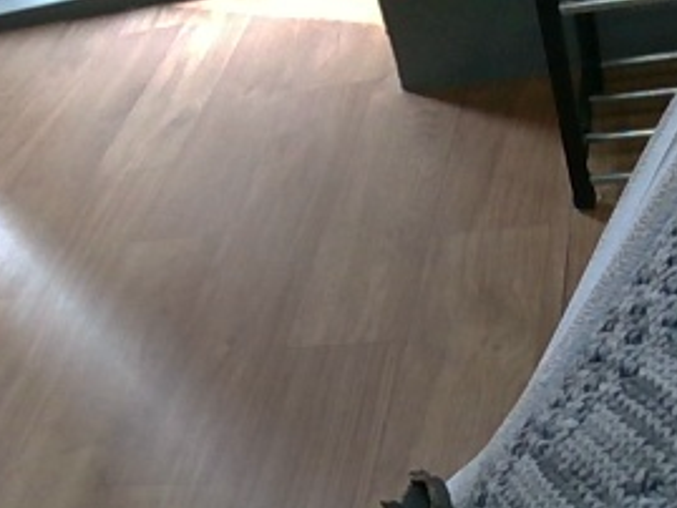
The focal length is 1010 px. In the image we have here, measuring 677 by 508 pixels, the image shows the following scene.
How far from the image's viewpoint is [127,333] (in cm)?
89.5

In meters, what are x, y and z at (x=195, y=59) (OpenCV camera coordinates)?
(-0.183, -0.249, 1.301)

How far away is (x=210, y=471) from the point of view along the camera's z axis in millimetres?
741

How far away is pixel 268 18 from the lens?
133.2cm

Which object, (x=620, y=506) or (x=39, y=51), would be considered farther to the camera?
(x=39, y=51)

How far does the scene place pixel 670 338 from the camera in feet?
0.281

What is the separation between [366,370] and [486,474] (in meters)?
0.668

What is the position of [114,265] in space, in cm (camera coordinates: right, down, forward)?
(-21.7, 1.2, 98.3)

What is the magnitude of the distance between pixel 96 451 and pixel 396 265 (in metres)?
0.286

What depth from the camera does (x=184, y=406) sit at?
0.799m

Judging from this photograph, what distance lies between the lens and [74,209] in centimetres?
109.2

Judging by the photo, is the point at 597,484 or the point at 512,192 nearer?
the point at 597,484

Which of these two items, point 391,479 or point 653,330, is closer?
point 653,330

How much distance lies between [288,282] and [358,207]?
105mm

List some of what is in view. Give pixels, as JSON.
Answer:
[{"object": "grey skirting band", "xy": [456, 28]}]

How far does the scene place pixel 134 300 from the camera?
0.928 metres

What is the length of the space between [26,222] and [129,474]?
436 mm

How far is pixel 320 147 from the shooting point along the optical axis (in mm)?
1031
